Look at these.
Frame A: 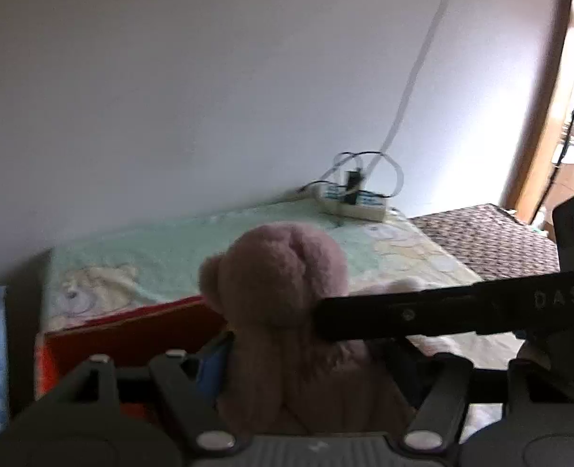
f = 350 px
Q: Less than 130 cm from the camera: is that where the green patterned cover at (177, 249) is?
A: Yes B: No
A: A
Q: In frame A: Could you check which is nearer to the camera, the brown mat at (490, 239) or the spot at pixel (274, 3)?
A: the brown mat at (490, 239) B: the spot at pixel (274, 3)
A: B
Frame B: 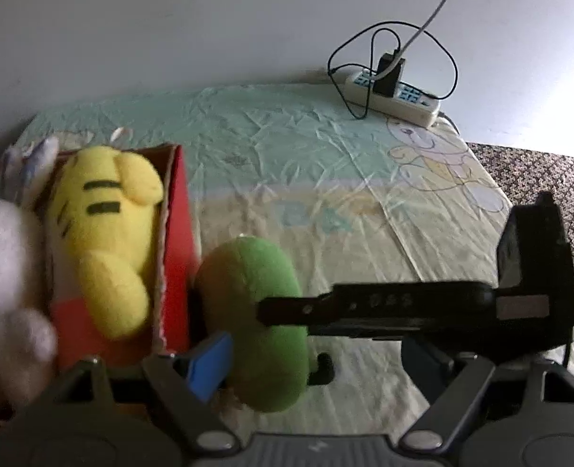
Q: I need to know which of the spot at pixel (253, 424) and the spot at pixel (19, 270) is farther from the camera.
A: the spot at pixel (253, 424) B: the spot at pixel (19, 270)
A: A
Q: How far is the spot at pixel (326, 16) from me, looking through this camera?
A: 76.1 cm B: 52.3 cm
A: B
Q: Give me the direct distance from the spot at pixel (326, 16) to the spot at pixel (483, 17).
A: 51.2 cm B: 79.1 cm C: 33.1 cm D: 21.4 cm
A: C
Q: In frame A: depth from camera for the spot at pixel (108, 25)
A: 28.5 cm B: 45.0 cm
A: B
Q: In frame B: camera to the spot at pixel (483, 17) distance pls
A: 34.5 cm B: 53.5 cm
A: B
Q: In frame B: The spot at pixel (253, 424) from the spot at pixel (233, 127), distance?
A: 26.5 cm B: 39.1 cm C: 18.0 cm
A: B
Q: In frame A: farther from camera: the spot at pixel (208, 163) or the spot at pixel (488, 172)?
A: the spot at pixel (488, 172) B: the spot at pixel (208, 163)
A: A
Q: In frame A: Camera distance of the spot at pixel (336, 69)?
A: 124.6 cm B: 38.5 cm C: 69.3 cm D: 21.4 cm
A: C
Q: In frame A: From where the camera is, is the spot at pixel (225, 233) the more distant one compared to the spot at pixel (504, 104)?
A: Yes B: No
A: B
